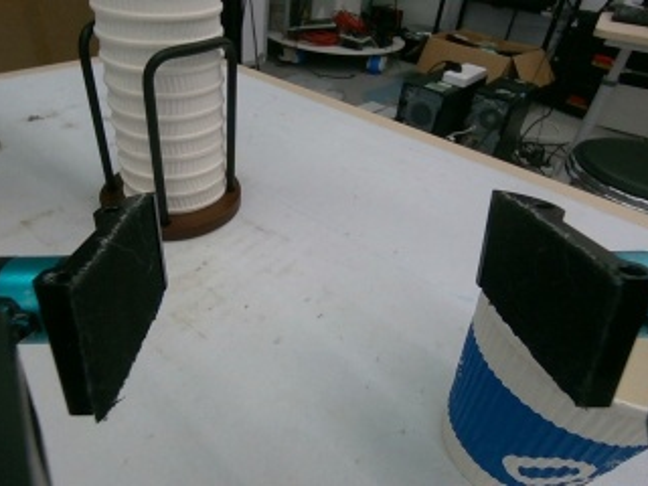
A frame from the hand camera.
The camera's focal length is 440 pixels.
nearer the camera, the spot at (466, 100) or the spot at (375, 256) ... the spot at (375, 256)
distance between the spot at (349, 302) and the spot at (84, 227) ... 195 mm
the spot at (124, 132) distance to camera ... 277 mm
far object the spot at (555, 108) vs the spot at (349, 302) ... the spot at (555, 108)
more distant: the spot at (84, 227) or the spot at (580, 308) ... the spot at (84, 227)
true distance the spot at (580, 308) to the spot at (555, 108) ... 2968 mm
estimated 3D distance, the spot at (375, 256) to the spot at (124, 132) ... 189 mm
